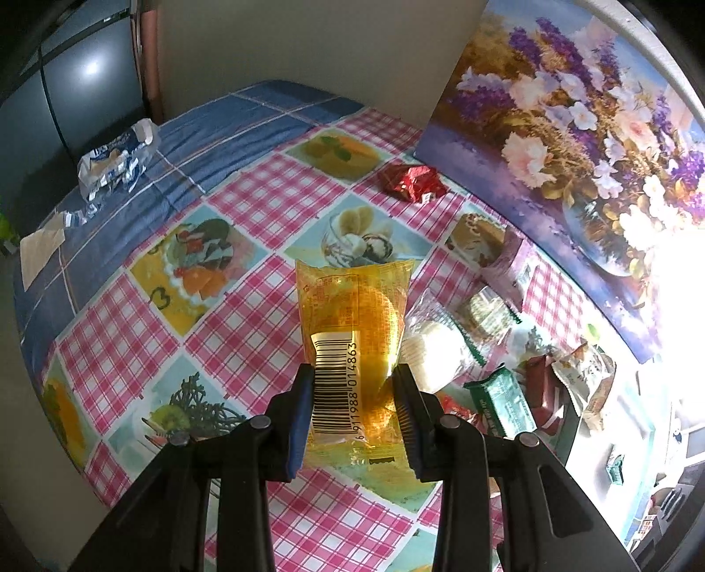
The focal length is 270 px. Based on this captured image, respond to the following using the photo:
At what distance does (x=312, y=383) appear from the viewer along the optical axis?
0.10 m

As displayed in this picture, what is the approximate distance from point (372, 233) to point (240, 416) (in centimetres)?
21.8

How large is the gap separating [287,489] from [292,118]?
50.8 centimetres

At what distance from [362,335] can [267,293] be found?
14.2 centimetres

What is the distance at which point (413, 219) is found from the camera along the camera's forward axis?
300 mm

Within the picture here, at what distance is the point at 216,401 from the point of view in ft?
0.60

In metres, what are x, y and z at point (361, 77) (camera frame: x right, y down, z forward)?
(0.021, -0.451, 0.403)

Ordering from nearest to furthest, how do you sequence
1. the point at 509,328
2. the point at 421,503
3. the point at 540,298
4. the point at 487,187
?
the point at 421,503
the point at 509,328
the point at 540,298
the point at 487,187

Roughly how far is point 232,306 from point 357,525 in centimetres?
21.1

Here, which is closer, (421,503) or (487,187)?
(421,503)

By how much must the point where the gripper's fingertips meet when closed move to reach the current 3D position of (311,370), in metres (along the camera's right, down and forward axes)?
(-0.016, -0.007, -0.023)

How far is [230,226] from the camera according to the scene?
258mm

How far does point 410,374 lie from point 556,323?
11.46 inches

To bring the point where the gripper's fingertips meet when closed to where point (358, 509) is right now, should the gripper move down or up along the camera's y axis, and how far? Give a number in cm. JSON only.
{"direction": "down", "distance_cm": 12.4}

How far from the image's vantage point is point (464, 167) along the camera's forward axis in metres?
0.34

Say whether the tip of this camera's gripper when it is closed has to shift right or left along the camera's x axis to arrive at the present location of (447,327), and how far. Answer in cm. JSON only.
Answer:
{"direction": "right", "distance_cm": 7.6}

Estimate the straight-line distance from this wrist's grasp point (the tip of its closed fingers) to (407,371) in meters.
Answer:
0.03

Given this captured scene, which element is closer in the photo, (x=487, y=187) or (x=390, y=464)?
(x=390, y=464)

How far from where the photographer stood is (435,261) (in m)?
0.28

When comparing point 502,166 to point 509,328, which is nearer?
point 509,328

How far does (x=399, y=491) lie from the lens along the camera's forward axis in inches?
6.84

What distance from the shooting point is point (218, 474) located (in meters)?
0.06

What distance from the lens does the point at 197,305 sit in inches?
8.45

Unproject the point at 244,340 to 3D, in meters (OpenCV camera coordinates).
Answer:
(-0.088, 0.031, 0.210)

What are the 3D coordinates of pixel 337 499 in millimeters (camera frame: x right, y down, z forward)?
(-11, 149, 165)

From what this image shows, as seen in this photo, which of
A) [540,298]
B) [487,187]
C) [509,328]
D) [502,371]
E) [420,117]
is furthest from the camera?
[420,117]

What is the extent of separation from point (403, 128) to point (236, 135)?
0.29 m
